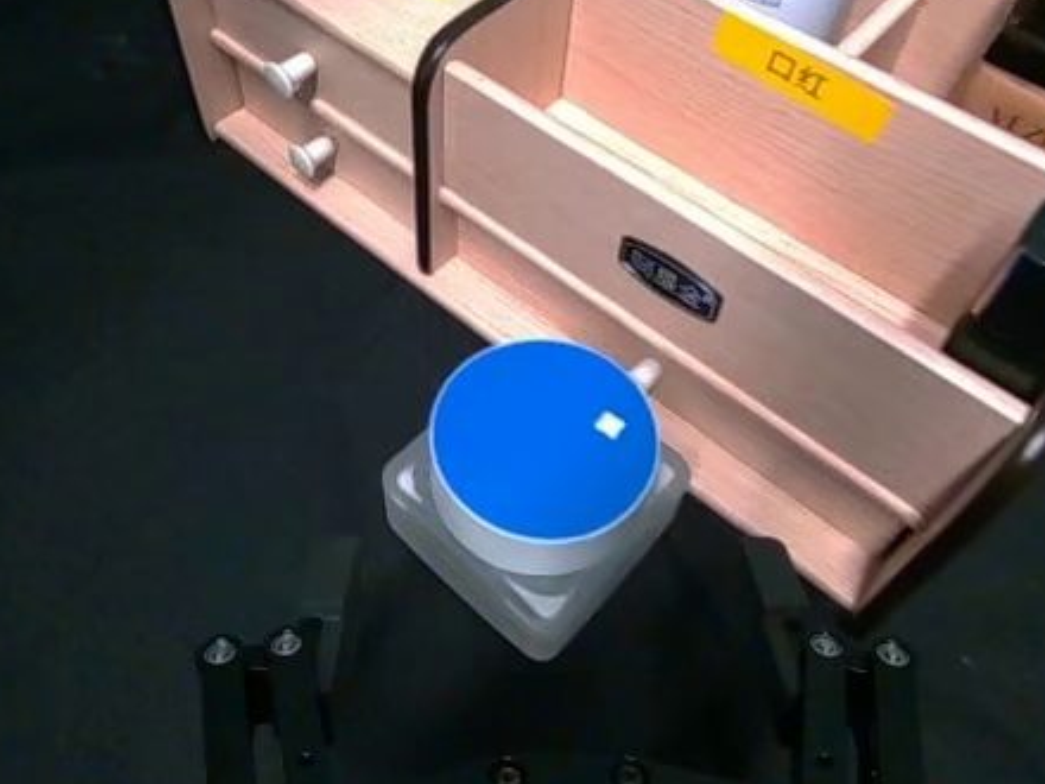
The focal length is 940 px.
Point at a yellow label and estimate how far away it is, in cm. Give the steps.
Location: (801, 77)
Edges: (715, 27), (884, 125)
Size in the image = sqrt((884 - 715)^2 + (125 - 27)^2) = 195 px
Real size: about 5.0 cm
Depth = focal length * real size / size in the image = 940 * 5.0 / 195 = 24.1 cm
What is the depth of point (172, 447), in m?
0.269
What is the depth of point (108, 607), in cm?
24.0
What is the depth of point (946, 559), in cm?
20.0
